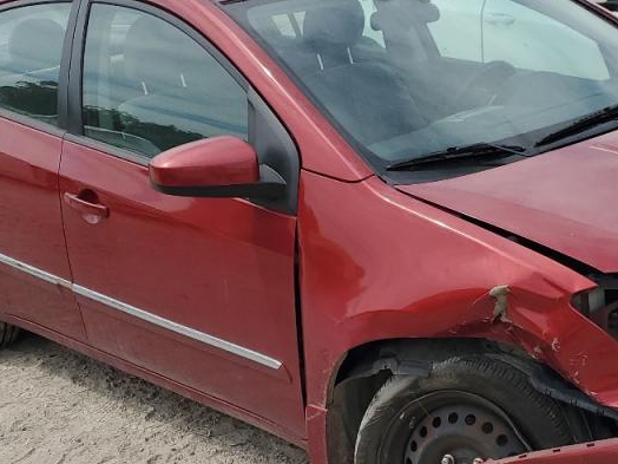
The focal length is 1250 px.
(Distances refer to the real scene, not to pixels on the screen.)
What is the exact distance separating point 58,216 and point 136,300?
0.48m

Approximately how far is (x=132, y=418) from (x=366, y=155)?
1.81m

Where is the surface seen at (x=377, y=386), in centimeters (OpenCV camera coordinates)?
(19, 43, 348)

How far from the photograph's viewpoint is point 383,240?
328 cm

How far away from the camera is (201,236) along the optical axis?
3.82m

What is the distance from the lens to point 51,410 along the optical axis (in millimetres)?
4967

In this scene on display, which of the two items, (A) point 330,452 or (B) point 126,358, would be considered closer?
(A) point 330,452

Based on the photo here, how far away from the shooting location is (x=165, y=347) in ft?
13.6

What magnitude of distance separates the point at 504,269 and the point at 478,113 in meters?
0.84

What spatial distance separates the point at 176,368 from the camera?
4157mm

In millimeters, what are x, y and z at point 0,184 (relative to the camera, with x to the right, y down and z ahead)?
(-1113, -170, 4747)

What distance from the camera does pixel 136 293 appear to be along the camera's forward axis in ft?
13.7

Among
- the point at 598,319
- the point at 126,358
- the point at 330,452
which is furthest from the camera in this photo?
the point at 126,358

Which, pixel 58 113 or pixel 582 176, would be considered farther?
pixel 58 113

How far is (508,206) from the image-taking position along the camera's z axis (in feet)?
10.4

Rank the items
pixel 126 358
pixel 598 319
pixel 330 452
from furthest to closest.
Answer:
pixel 126 358, pixel 330 452, pixel 598 319

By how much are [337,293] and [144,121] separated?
3.52ft

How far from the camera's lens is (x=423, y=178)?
3.37 meters

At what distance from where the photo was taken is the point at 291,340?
3617 millimetres

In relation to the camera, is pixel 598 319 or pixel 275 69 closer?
pixel 598 319

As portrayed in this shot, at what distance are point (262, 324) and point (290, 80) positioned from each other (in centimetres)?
71

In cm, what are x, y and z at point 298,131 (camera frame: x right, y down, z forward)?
(-2, -28, 356)

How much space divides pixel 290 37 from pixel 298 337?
36.8 inches
